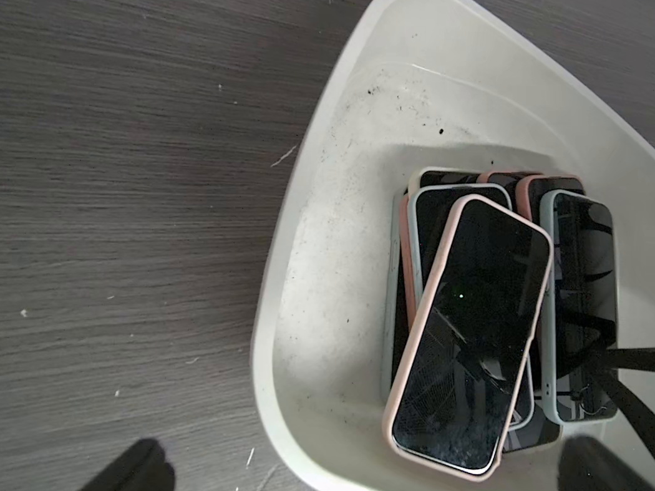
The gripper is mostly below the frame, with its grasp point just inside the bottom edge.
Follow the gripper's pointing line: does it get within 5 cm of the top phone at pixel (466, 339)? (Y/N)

N

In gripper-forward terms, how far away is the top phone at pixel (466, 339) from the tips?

12.7 cm

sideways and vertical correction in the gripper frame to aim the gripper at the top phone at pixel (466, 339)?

right by 6.6 cm / down by 7.4 cm

